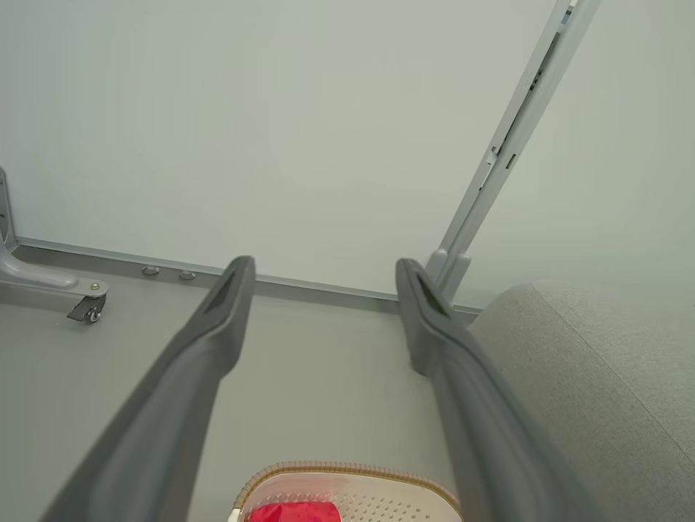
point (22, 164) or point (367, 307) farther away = point (367, 307)
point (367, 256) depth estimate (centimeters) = 87.1
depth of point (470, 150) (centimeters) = 77.3
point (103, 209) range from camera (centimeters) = 68.3
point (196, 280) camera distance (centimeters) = 86.9
